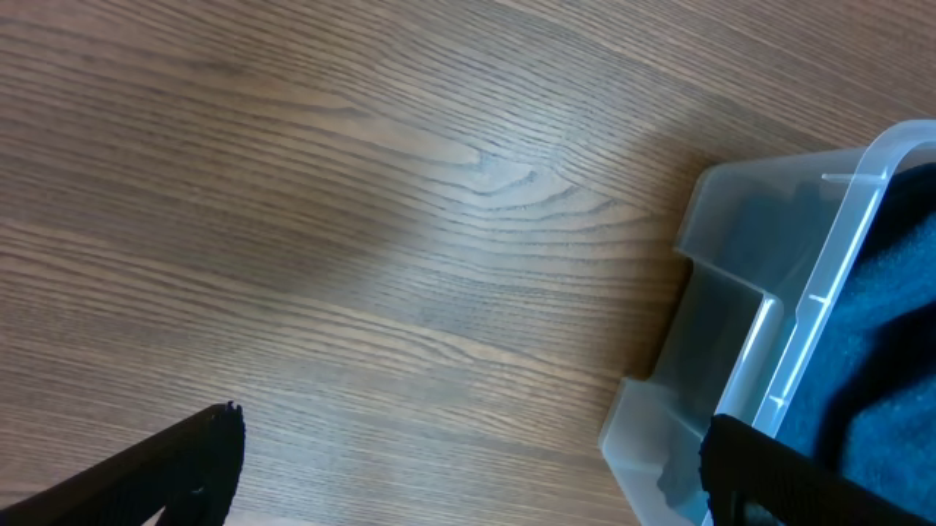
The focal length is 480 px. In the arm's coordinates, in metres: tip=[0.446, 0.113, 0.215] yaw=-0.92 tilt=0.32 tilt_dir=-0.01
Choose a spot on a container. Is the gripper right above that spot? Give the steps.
Container: at (781, 211)
Going straight down, the gripper lands at: (401, 249)
Offset right in the picture ≈ 0.200 m
Offset up in the picture ≈ 0.031 m
Picture right, in the arm's axes = (cos(yaw), sin(yaw)) = (cos(-0.92), sin(-0.92)) = (0.606, -0.796)
Picture up, in the arm's axes = (-sin(yaw), cos(yaw)) = (0.796, 0.606)
Move = offset right × picture right + offset up × picture up = 0.200 × (0.606, -0.796) + 0.031 × (0.796, 0.606) = (0.146, -0.140) m
Target = tip + move = (0.446, 0.113) + (0.146, -0.140) = (0.592, -0.027) m
Length of the move = √(0.146² + (-0.140)²) = 0.202 m
Lined up (within 0.02 m)? 0.202 ≥ 0.02, so no
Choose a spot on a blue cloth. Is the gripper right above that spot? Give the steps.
Blue cloth: at (859, 422)
Going straight down, the gripper lands at: (401, 249)
Offset right in the picture ≈ 0.220 m
Offset up in the picture ≈ -0.072 m
Picture right, in the arm's axes = (cos(yaw), sin(yaw)) = (cos(-0.92), sin(-0.92)) = (0.606, -0.796)
Picture up, in the arm's axes = (-sin(yaw), cos(yaw)) = (0.796, 0.606)
Move = offset right × picture right + offset up × picture up = 0.220 × (0.606, -0.796) + (-0.072) × (0.796, 0.606) = (0.076, -0.219) m
Target = tip + move = (0.446, 0.113) + (0.076, -0.219) = (0.522, -0.106) m
Length of the move = √(0.076² + (-0.219)²) = 0.232 m
Lined up (within 0.02 m)? 0.232 ≥ 0.02, so no
